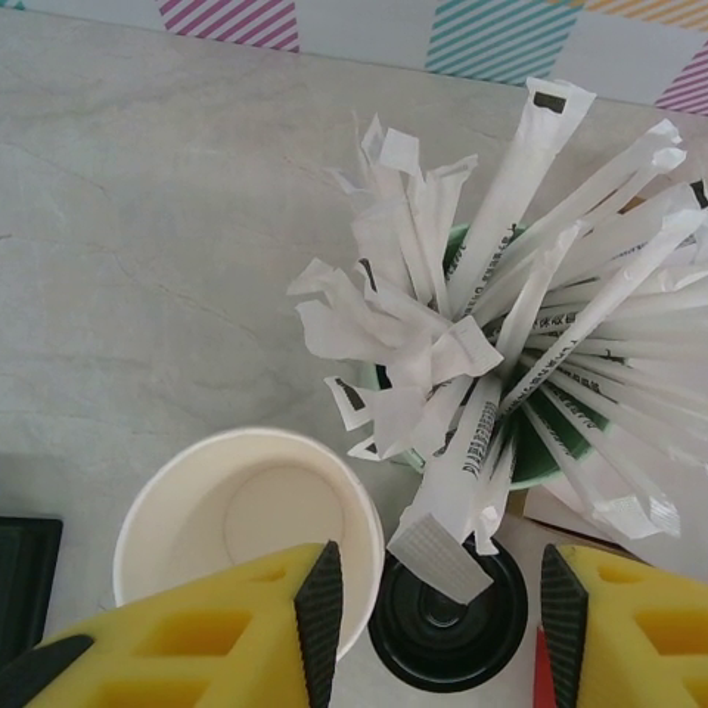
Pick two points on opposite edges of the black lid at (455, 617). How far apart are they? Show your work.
True size: about 8.8 cm
Edge pixels: (371, 632), (526, 606)
Apparent size = sqrt((526 - 371)^2 + (632 - 606)^2) = 157 px
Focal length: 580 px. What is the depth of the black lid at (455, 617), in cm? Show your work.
Depth = focal length * true size / apparent size = 580 * 8.8 / 157 = 32.5 cm
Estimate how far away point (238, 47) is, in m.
0.396
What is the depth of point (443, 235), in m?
0.196
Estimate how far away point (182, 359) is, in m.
0.353
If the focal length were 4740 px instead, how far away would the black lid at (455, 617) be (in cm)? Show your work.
Depth = focal length * true size / apparent size = 4740 * 8.8 / 157 = 265.7 cm
